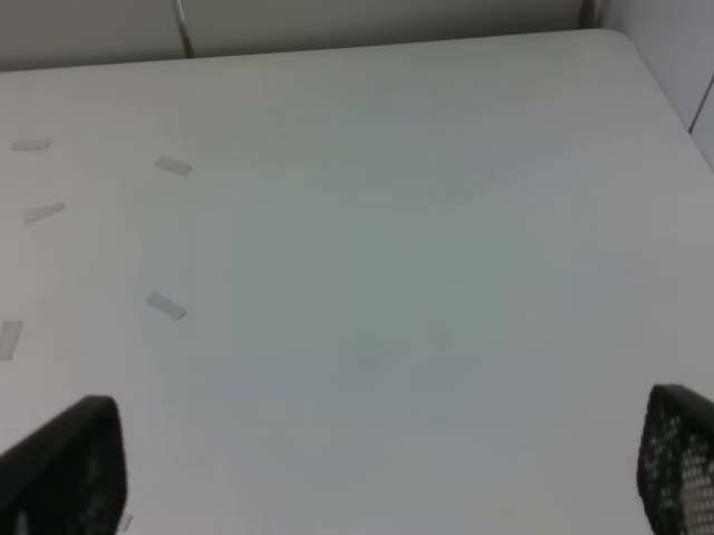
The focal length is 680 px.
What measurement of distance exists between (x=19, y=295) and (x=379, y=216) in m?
0.247

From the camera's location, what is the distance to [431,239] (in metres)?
0.468

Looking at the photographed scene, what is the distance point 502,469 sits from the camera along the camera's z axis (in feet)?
1.141

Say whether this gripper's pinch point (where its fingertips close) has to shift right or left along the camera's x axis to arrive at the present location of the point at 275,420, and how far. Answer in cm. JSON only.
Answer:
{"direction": "left", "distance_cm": 4.9}

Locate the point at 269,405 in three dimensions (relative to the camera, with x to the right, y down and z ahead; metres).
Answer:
(-0.050, 0.077, 0.381)

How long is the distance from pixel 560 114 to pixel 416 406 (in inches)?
11.55

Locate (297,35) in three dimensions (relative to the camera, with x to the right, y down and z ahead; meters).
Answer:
(-0.059, -0.222, 0.649)

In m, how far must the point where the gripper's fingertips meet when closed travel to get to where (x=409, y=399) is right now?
0.264

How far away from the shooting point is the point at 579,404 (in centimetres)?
37.1

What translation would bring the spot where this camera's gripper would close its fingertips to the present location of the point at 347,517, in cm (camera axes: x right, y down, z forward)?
(-0.8, 9.3, 21.5)

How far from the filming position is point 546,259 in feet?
1.459

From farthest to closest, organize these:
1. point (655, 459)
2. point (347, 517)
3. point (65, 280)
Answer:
1. point (65, 280)
2. point (347, 517)
3. point (655, 459)

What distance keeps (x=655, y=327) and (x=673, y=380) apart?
0.124 feet

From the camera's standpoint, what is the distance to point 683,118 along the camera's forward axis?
0.542 metres

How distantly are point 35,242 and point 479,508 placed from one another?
1.146 ft

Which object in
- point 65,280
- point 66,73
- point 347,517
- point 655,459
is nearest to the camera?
point 655,459

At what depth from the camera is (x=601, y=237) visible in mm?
454

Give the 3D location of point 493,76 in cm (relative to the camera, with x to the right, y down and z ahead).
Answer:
(11.5, -16.5, 58.8)

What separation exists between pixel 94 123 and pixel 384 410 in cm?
36.4

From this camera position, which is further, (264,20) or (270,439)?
(264,20)

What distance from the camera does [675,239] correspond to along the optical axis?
17.60 inches

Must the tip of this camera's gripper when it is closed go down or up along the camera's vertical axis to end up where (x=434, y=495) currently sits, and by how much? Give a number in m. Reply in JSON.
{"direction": "down", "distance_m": 0.083}

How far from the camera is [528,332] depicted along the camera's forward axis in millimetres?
405

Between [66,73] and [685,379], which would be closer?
[685,379]

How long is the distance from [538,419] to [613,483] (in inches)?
1.85

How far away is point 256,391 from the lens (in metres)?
0.383

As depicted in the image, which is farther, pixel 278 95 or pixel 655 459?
pixel 278 95
